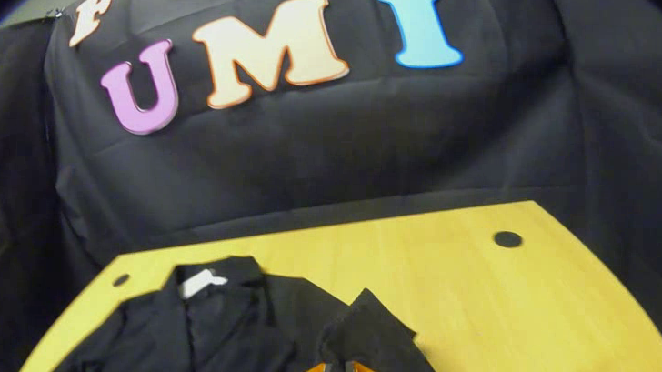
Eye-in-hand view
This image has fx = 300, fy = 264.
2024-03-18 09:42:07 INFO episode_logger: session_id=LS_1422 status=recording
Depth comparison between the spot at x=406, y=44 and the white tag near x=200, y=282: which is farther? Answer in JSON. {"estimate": "spot at x=406, y=44"}
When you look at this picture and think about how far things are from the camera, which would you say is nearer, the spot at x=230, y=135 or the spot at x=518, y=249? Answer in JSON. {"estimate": "spot at x=518, y=249"}
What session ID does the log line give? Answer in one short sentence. The session ID is LS_1422.
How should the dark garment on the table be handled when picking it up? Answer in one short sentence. Grip a fold of the fabric gently and lift slowly so that it doesn't snag or stretch.
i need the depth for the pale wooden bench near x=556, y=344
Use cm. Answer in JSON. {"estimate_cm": 21.5}
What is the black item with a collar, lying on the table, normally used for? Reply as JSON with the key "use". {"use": "wearing as clothing"}
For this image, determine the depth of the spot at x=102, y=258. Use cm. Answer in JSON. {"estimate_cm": 79.8}
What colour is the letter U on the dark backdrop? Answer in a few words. Purple or lilac
